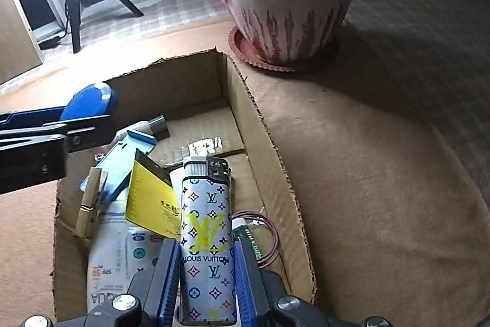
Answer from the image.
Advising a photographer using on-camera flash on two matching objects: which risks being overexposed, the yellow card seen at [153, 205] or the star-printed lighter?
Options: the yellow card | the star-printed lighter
the star-printed lighter

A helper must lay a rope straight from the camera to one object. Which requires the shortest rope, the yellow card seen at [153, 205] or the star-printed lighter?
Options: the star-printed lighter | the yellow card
the star-printed lighter

